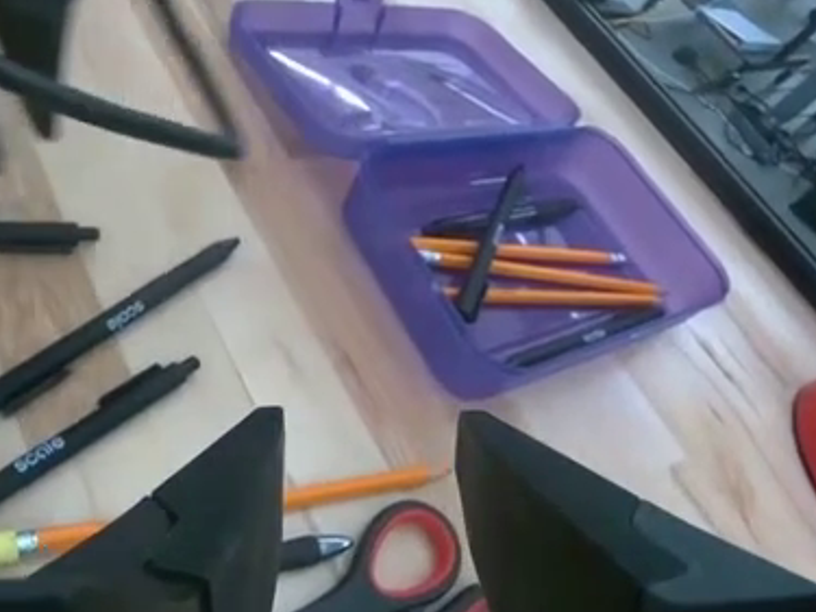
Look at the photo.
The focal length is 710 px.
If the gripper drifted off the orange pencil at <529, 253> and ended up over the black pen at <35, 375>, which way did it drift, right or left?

left

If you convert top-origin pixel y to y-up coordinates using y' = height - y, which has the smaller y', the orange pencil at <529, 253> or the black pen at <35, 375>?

the black pen

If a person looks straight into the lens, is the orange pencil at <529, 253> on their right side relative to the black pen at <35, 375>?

no

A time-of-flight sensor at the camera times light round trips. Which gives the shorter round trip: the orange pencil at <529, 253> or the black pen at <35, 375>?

the black pen

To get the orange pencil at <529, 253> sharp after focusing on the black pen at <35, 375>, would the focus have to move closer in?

no

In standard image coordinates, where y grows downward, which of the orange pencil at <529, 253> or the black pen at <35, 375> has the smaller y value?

the orange pencil

